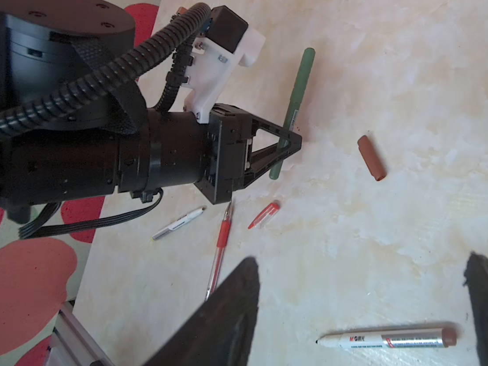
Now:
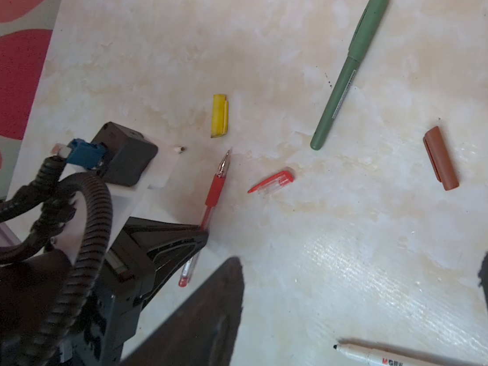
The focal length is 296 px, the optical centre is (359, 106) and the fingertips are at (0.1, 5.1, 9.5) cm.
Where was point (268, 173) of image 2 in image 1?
[262, 209]
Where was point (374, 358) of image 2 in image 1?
[344, 339]
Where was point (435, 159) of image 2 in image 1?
[367, 161]
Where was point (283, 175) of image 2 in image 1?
[271, 206]
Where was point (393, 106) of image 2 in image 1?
[339, 131]
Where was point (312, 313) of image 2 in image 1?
[300, 318]
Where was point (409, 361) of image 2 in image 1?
[370, 334]
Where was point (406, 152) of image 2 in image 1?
[351, 162]
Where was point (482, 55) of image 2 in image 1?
[388, 79]
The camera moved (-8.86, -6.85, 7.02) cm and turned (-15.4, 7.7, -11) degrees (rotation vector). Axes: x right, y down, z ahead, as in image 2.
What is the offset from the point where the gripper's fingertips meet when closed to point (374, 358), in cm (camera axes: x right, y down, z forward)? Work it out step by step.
Match in image 1: (344, 339)
Lens distortion: small
With the camera's turn undone = (344, 339) rotated by (15.4, -7.7, 11) degrees = (277, 225)
Disparity in y = 225 - 358 = -133 px
Pixels from centre = 225 - 106 = 119 px
Depth = (focal length * move down - pixels from centre * move ahead) / disparity = (296 * (-6.85) - 119 * 7.02) / (-133) = (-2027.6 - 835.38) / (-133) = -2862.98 / (-133) = 21.5 cm
Right of the camera ≈ 1.1 cm
Down from the camera ≈ 17.1 cm
From the fingertips = (right, down, depth) - fingertips = (1.1, 17.1, 21.5) - (0.1, 5.1, 9.5) = (1.0, 12.0, 12.0) cm
If I closed now, would that point be between the fingertips? no
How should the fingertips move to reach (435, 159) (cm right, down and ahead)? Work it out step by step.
Match in image 1: (367, 161)
Lens distortion: small
With the camera's turn undone = (367, 161) rotated by (15.4, -7.7, 11) degrees = (324, 78)
Disparity in x = 324 - 435 = -111 px
Pixels from centre = 324 - 359 = -35 px
Depth = (focal length * move right - pixels from centre * move ahead) / disparity = (296 * (-8.86) - (-35) * 7.02) / (-111) = (-2622.56 - (-245.7)) / (-111) = -2376.86 / (-111) = 21.4 cm
Right of the camera ≈ 5.5 cm
Down from the camera ≈ 3.6 cm
From the fingertips = (right, down, depth) - fingertips = (5.5, 3.6, 21.4) - (0.1, 5.1, 9.5) = (5.4, -1.5, 11.9) cm
If I closed now, would that point be between the fingertips? no
